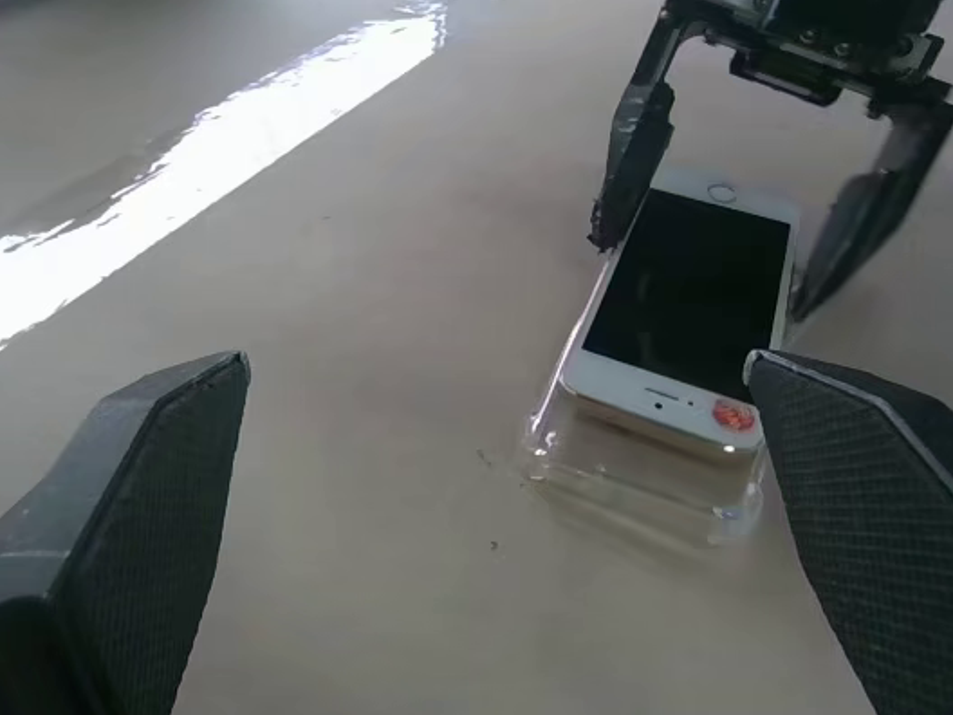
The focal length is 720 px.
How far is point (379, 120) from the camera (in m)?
0.324
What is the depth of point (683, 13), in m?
0.222
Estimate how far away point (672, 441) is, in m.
0.189
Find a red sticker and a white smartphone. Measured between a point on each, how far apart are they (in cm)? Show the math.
Red sticker: pixel (731, 414), depth: about 18.7 cm
White smartphone: pixel (692, 295), depth: about 21.9 cm
Gap in the image plane: about 3.3 cm
Depth gap = 21.9 - 18.7 = 3.2 cm
Straight-line distance = sqrt(gap in the image plane^2 + depth gap^2) = sqrt(3.3^2 + 3.2^2) = 4.6 cm
